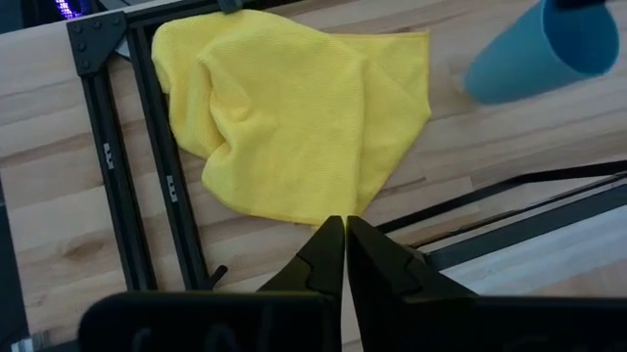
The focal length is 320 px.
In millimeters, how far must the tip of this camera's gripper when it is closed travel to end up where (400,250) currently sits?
33

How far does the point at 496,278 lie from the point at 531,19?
0.202 metres

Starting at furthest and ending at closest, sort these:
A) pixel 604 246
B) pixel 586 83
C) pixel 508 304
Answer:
pixel 586 83 → pixel 604 246 → pixel 508 304

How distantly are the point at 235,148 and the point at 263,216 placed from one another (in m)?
0.077

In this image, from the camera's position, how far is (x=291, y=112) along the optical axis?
1.150 feet

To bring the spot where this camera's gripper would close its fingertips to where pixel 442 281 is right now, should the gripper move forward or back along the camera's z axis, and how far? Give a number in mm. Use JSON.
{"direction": "back", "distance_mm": 46}

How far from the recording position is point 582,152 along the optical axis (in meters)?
0.370

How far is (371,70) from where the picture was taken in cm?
34.8

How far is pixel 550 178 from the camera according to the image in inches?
12.62

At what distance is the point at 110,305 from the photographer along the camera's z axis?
0.035 metres

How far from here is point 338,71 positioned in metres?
0.346

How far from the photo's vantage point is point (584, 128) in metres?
0.373

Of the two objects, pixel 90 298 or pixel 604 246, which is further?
pixel 90 298

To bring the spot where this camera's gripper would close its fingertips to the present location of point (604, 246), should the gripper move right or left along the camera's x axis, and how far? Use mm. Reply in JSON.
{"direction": "right", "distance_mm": 181}

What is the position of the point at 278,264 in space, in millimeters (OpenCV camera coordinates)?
(-40, 92, 344)

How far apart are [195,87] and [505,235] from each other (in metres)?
0.292

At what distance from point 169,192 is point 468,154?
1.092ft

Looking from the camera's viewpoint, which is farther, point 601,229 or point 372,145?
point 372,145

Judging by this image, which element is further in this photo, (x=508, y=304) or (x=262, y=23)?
(x=262, y=23)

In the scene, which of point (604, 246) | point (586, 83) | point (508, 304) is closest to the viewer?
point (508, 304)

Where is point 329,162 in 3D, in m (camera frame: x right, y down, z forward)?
(0.015, -0.018, 0.344)

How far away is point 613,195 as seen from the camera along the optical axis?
17.6 cm

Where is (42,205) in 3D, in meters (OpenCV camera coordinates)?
(-0.295, 0.029, 0.339)

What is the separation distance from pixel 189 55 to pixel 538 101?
1.327 ft

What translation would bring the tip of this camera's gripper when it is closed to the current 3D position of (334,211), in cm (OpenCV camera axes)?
(0.9, 1.5, 22.4)

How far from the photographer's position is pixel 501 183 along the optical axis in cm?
36.1

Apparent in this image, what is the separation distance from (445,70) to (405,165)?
125 mm
